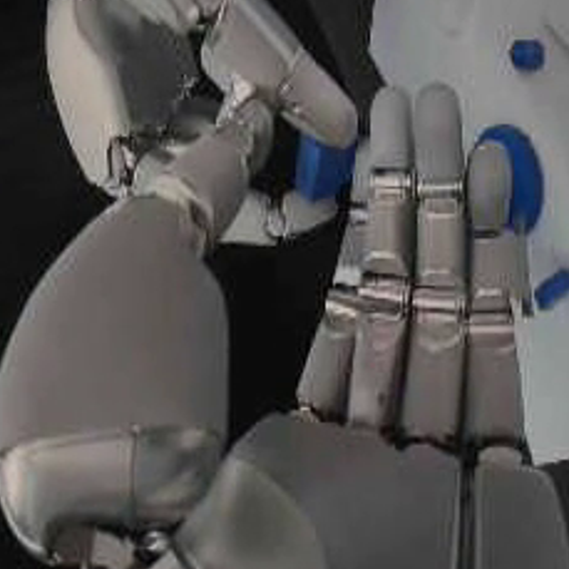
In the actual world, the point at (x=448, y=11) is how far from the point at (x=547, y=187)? around 12.0 centimeters
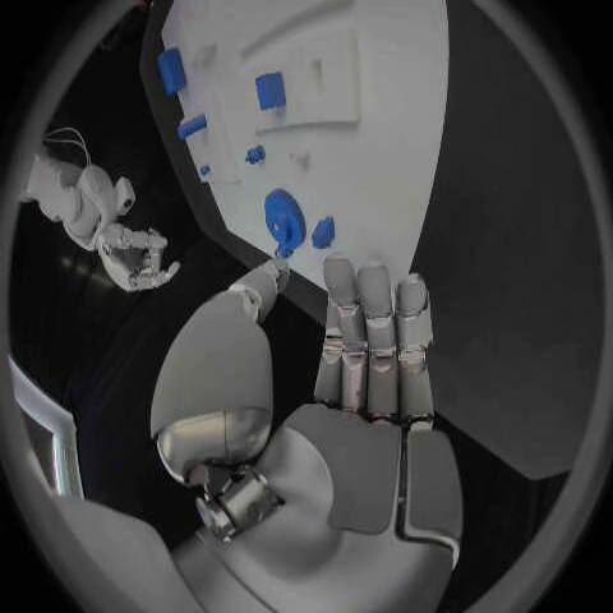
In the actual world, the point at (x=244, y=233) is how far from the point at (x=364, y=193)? around 25.9 centimeters
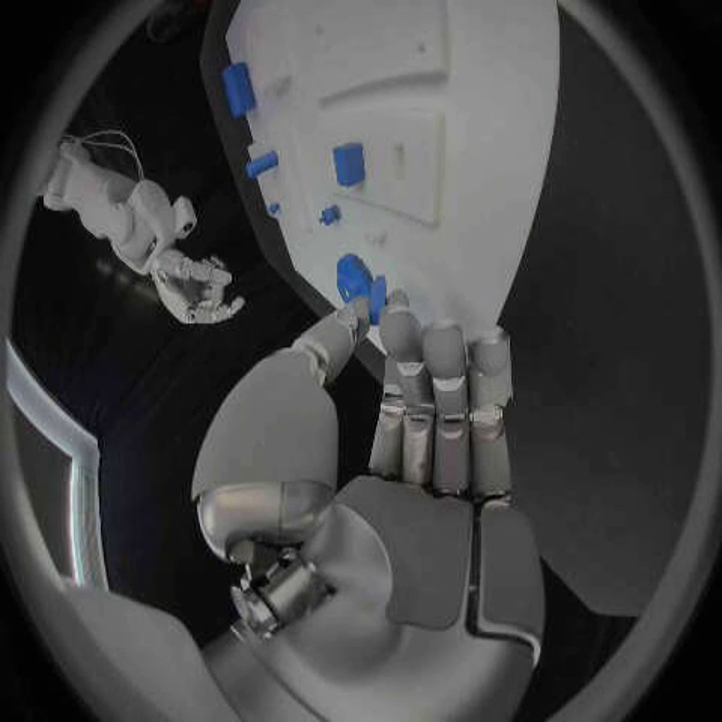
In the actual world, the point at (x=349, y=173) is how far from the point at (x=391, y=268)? around 7.8 centimeters
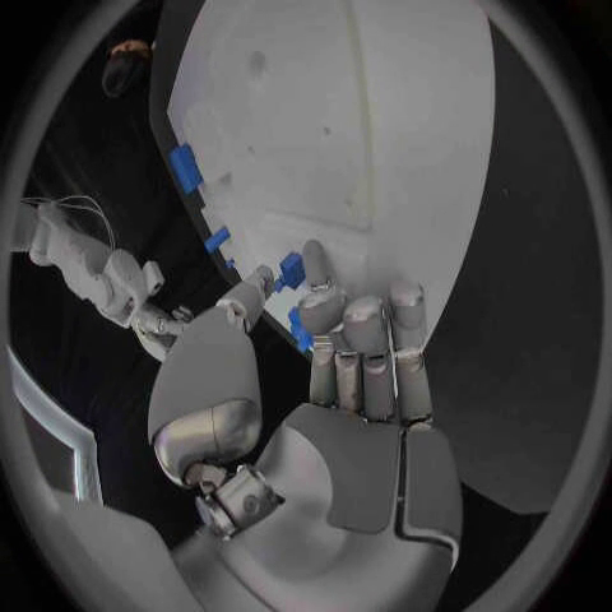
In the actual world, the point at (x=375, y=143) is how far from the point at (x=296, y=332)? around 20.1 centimeters
